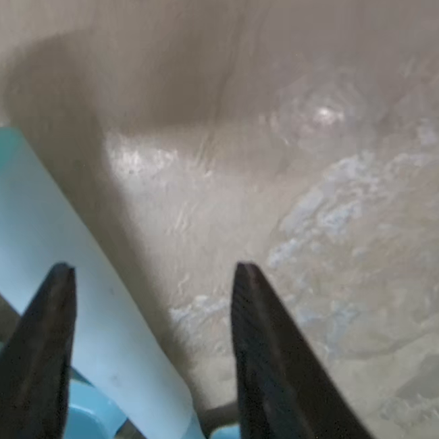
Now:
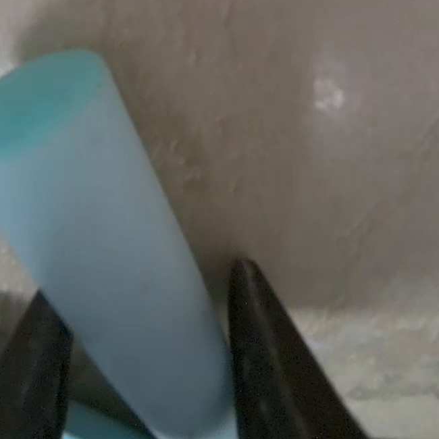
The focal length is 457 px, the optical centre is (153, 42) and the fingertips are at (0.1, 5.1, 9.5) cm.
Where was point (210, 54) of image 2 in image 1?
[56, 122]
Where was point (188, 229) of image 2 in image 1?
[93, 232]
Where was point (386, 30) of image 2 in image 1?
[156, 92]
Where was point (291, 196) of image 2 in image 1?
[132, 206]
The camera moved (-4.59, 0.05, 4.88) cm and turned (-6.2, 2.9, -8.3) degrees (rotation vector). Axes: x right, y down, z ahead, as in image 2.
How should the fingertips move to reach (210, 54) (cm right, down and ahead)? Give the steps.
Same point in image 1: (56, 122)
Lens distortion: small
Corrected for the turn = (56, 122) rotated by (6.2, -2.9, 8.3) degrees = (26, 56)
Disparity in x = 26 - 210 = -184 px
Pixels from centre = 26 - 153 = -127 px
Depth = (focal length * move right - pixels from centre * move ahead) / disparity = (457 * (-4.59) - (-127) * 4.88) / (-184) = (-2097.63 - (-619.76)) / (-184) = -1477.87 / (-184) = 8.0 cm
Right of the camera = (x - centre x) * depth / focal length = (210 - 153) * 8.0 / 457 = 1.0 cm
Down from the camera = (y - centre y) * depth / focal length = (54 - 42) * 8.0 / 457 = 0.2 cm
Offset = (right, down, depth) - fingertips = (1.0, 0.2, 8.0) - (0.1, 5.1, 9.5) = (0.9, -4.9, -1.5) cm
Would the fingertips close on that exact spot? no
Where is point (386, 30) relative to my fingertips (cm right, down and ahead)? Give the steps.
Same point in image 1: (156, 92)
Lens distortion: small
Corrected for the turn = (156, 92) rotated by (6.2, -2.9, 8.3) degrees = (129, 41)
Disparity in x = 129 - 386 = -257 px
Pixels from centre = 129 - 153 = -24 px
Depth = (focal length * move right - pixels from centre * move ahead) / disparity = (457 * (-4.59) - (-24) * 4.88) / (-257) = (-2097.63 - (-117.12)) / (-257) = -1980.51 / (-257) = 7.7 cm
Right of the camera = (x - centre x) * depth / focal length = (386 - 153) * 7.7 / 457 = 3.9 cm
Down from the camera = (y - centre y) * depth / focal length = (30 - 42) * 7.7 / 457 = -0.2 cm
Offset = (right, down, depth) - fingertips = (3.9, -0.2, 7.7) - (0.1, 5.1, 9.5) = (3.8, -5.3, -1.8) cm
Would the fingertips close on that exact spot? no
